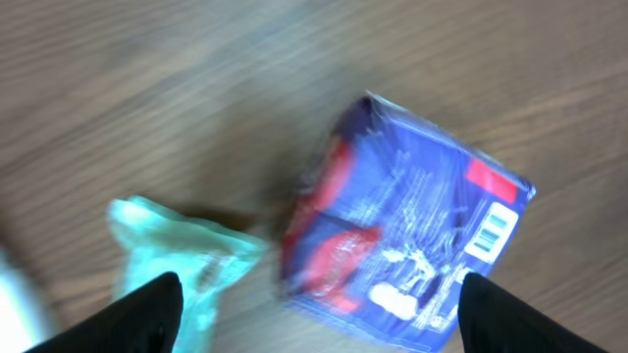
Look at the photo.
The fingertips would come level with the green packet seen at (180, 244) after a forward move of 8 centimeters.
The separation between the fingertips and the glossy purple plastic packet seen at (408, 212) measures 10 centimeters.
The lateral move that lines the hand up with the green packet seen at (180, 244) is 8 centimeters to the left.
